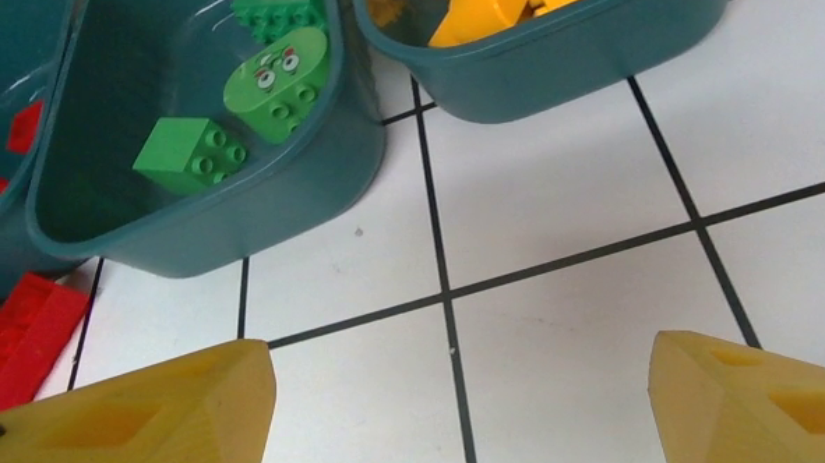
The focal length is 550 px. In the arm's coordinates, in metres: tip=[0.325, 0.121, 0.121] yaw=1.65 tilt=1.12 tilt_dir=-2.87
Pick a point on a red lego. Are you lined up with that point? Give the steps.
Red lego: at (42, 311)
Going straight down, the gripper lands at: (581, 455)
Error right in the image ≈ -0.251 m
Error up in the image ≈ 0.073 m
Image right, in the arm's axes = (cos(yaw), sin(yaw)) = (cos(1.65), sin(1.65)) = (-0.079, 0.997)
Image up, in the arm's axes = (-sin(yaw), cos(yaw)) = (-0.997, -0.079)
Move = error right · image right + error up · image up = -0.251 · (-0.079, 0.997) + 0.073 · (-0.997, -0.079) = (-0.053, -0.256) m
Target = tip + move = (0.325, 0.121) + (-0.053, -0.256) = (0.272, -0.135) m
Length of the move = √((-0.053)² + (-0.256)²) = 0.261 m
Lined up (within 0.02 m)? 0.261 ≥ 0.02, so no
